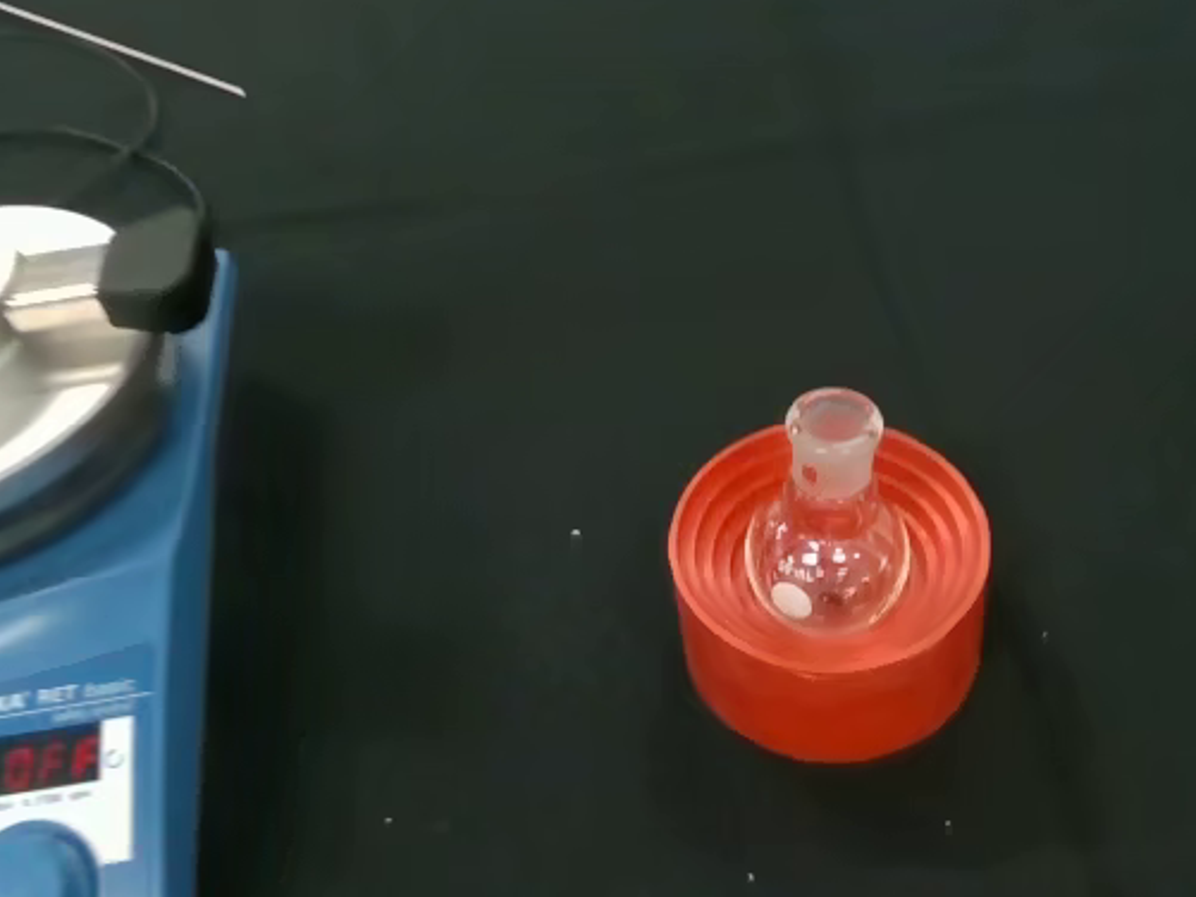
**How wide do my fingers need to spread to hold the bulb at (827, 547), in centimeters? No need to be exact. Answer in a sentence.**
The physical width of the bulb at (827, 547) comes out to 4 cm.

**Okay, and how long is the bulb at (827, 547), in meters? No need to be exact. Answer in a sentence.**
The longest side of the bulb at (827, 547) is approximately 0.07 m.

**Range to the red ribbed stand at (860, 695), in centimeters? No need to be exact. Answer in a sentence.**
Seen from the camera, the red ribbed stand at (860, 695) lies at a depth of 41 cm.

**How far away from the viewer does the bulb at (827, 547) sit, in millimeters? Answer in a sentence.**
Measured from the camera, the bulb at (827, 547) is 421 mm away.

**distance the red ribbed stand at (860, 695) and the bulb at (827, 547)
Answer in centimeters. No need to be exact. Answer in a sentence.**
The actual distance between the red ribbed stand at (860, 695) and the bulb at (827, 547) is close to 4 cm.

